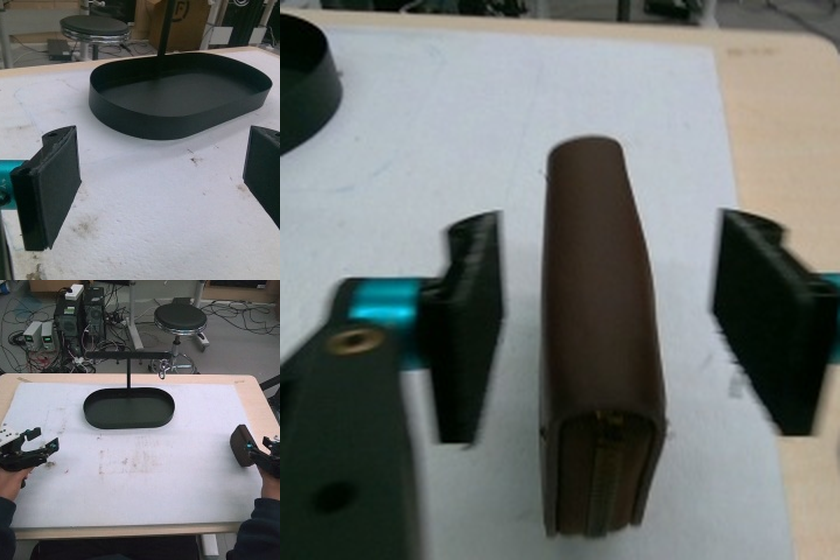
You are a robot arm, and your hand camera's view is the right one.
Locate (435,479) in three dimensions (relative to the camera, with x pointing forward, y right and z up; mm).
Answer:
(173, -42, -68)

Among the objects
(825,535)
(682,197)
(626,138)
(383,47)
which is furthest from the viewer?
(383,47)

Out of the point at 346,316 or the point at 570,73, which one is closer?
the point at 346,316

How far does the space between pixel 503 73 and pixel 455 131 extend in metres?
0.077

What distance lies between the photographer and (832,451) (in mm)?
179

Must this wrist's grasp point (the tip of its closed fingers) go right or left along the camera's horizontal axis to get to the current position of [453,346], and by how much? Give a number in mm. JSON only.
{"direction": "left", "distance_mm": 28}

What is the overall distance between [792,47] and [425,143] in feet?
0.923

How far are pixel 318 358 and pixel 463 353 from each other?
0.074ft

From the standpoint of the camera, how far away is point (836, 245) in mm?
237

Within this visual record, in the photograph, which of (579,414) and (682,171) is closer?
(579,414)

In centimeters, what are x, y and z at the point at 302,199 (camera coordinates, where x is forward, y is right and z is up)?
(26.9, -13.6, 4.3)

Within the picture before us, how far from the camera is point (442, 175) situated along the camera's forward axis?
0.280 m

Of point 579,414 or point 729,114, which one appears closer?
point 579,414

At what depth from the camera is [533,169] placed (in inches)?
11.14

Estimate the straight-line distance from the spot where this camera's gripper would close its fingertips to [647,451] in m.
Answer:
0.036

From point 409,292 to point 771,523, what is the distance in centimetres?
13.9

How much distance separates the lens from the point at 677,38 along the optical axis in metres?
0.389

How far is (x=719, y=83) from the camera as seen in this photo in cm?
34.3

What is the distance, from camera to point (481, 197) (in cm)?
26.7

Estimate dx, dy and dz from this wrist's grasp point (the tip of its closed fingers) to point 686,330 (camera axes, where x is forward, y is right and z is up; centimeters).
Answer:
(9.6, 4.2, -1.4)

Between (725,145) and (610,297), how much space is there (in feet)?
0.690

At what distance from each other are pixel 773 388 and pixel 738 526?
0.307ft

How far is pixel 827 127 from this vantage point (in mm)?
305

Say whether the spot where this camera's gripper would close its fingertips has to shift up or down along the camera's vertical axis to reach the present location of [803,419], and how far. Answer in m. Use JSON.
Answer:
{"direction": "down", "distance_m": 0.017}

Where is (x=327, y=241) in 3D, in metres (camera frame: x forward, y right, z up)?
(0.247, -0.112, 0.019)

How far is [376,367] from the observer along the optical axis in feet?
0.227

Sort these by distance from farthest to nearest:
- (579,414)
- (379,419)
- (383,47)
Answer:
(383,47), (579,414), (379,419)
